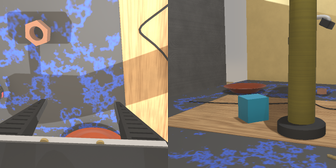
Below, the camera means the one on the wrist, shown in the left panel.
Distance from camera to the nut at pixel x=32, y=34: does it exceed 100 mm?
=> Yes
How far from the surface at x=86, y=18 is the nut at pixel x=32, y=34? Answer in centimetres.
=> 8.8 cm
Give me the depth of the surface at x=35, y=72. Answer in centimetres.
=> 24.5 cm
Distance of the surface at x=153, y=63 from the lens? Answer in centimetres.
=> 22.2 cm
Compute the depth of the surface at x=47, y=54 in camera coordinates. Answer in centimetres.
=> 22.7 cm
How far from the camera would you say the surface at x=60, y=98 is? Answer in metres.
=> 0.271 m
